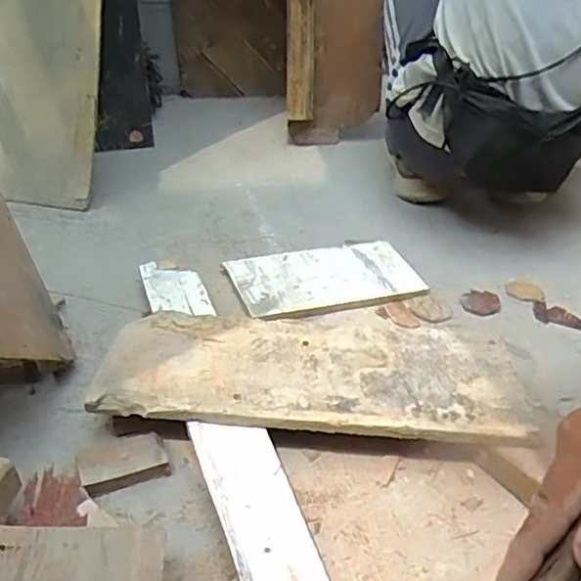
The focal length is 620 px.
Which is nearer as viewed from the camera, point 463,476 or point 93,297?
point 463,476

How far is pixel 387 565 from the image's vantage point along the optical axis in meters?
0.57

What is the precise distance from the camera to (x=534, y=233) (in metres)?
1.06

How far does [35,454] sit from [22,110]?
2.194 feet

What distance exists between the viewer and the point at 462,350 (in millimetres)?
730

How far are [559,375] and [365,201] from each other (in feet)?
1.68

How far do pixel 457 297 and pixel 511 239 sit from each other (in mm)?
208

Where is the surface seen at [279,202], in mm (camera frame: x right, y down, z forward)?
(-21, -163, 1158)

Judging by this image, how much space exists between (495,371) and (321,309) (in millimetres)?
262

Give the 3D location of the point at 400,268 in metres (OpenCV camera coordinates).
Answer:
(0.168, -0.034, 0.946)

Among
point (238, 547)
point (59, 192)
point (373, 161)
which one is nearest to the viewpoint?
point (238, 547)

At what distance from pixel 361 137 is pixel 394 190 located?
0.814ft

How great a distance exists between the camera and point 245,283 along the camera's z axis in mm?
908

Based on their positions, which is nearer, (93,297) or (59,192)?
(93,297)

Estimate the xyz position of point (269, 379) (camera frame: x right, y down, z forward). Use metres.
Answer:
(-0.023, 0.097, 0.675)

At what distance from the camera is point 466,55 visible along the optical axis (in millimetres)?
885

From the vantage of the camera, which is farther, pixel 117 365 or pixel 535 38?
pixel 535 38

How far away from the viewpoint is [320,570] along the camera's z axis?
0.52 m

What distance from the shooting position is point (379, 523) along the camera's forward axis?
605 millimetres

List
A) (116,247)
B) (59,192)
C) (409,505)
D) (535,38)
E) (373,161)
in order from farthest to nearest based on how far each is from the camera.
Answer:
(373,161), (59,192), (116,247), (535,38), (409,505)

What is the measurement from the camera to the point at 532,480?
2.021 feet

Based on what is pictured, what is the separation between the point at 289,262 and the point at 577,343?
0.42m

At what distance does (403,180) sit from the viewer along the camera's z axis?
3.807 ft
